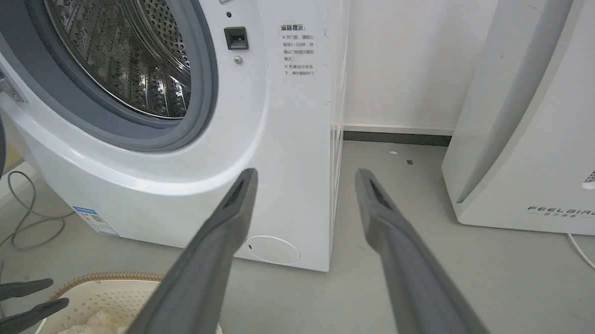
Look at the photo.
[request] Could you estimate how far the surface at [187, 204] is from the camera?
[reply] About 453 millimeters
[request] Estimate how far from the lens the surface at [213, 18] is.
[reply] About 249 millimeters
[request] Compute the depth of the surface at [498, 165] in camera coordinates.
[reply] About 467 millimeters
